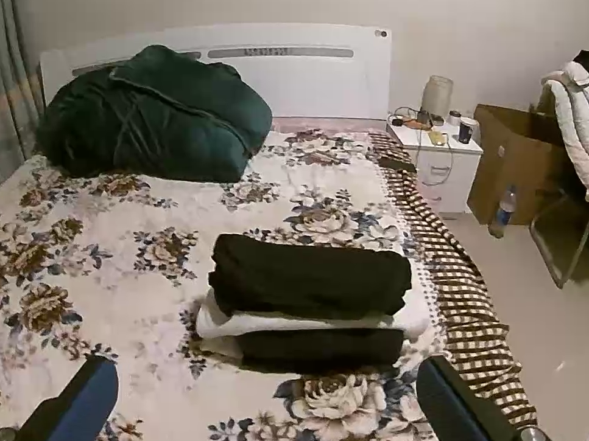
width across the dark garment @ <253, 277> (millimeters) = 130
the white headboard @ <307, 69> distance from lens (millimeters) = 1559
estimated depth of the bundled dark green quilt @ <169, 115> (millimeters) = 1196
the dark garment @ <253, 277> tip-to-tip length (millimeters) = 352
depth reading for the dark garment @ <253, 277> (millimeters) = 630
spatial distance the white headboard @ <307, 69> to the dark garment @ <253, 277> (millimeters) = 1284
